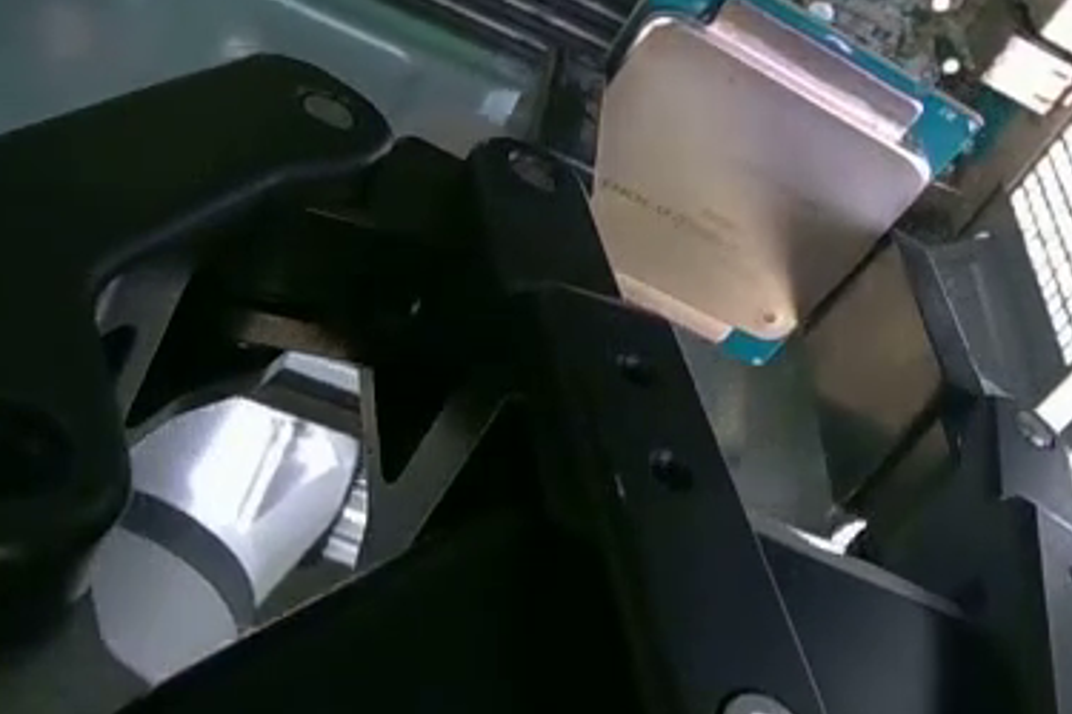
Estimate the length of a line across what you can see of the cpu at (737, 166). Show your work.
True span: about 4.0 cm
Edge pixels: (608, 89), (870, 246)
Apparent span = sqrt((870 - 608)^2 + (246 - 89)^2) = 305 px
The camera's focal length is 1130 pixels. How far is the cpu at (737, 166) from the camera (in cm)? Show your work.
Distance = focal length * true span / apparent span = 1130 * 4.0 / 305 = 14.8 cm
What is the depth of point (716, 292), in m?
0.156
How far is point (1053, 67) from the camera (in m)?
0.320
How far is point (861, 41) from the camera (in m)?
0.350
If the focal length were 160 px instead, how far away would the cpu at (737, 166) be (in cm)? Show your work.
Distance = focal length * true span / apparent span = 160 * 4.0 / 305 = 2.1 cm
